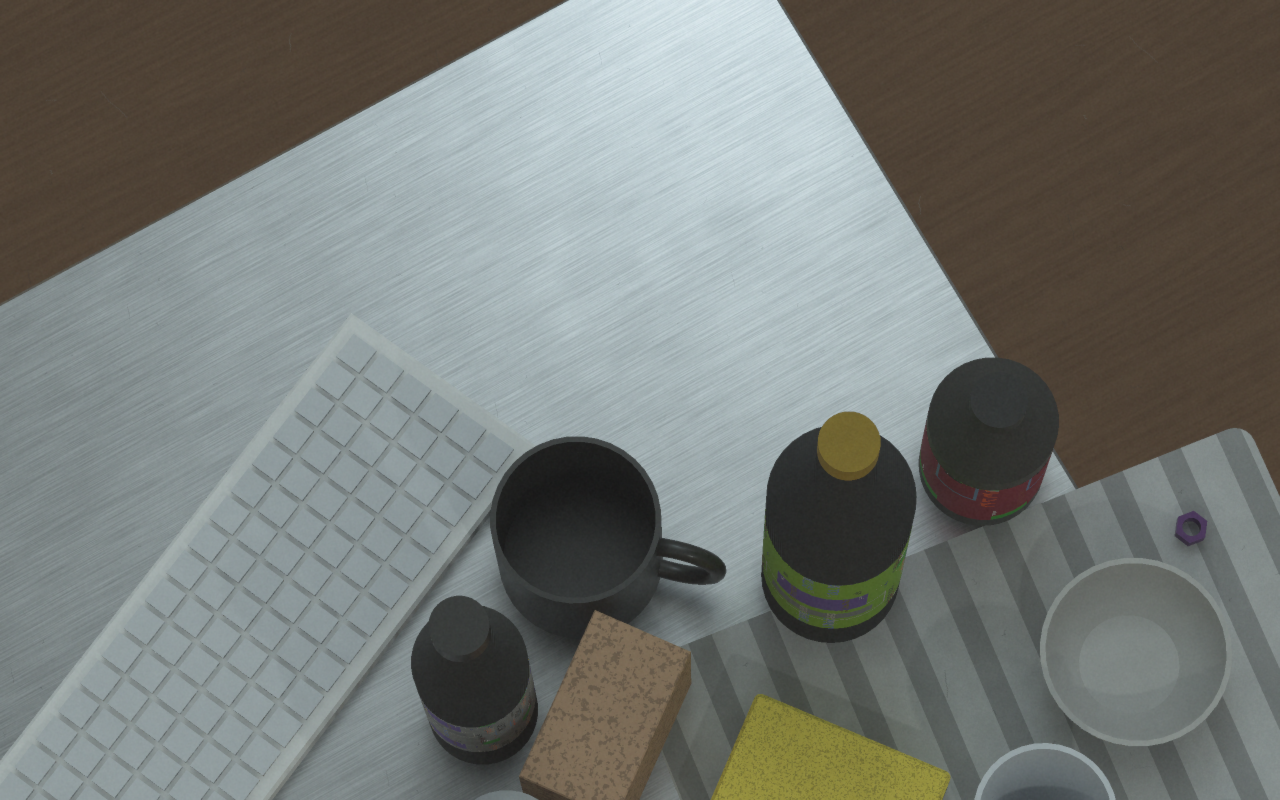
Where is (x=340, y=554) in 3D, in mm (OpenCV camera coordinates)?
(-164, 84, 2241)

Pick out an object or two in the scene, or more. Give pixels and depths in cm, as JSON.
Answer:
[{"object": "nut", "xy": [1194, 519], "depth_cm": 225.0}, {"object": "bowl", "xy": [1135, 652], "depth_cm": 223.4}]

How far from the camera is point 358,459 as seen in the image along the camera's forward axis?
7.408ft

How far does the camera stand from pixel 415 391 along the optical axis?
2.26 meters

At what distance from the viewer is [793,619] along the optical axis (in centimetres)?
221.3

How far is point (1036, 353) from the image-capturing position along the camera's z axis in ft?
10.45

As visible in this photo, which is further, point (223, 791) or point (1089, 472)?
point (1089, 472)

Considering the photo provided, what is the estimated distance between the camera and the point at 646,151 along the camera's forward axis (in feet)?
7.60

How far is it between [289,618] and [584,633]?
0.18 meters

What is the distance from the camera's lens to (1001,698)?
2.23 metres

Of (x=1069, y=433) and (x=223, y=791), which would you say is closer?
(x=223, y=791)

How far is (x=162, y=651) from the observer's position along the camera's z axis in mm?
2229

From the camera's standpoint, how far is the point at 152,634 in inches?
87.87

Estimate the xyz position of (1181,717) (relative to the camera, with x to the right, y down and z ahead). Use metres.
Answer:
(0.292, 0.171, 2.210)

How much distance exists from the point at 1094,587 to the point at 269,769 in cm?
45.7

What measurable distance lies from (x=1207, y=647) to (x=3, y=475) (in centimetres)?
66.8

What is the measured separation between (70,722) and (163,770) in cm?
5.8

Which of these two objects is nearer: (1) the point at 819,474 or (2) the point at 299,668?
(1) the point at 819,474
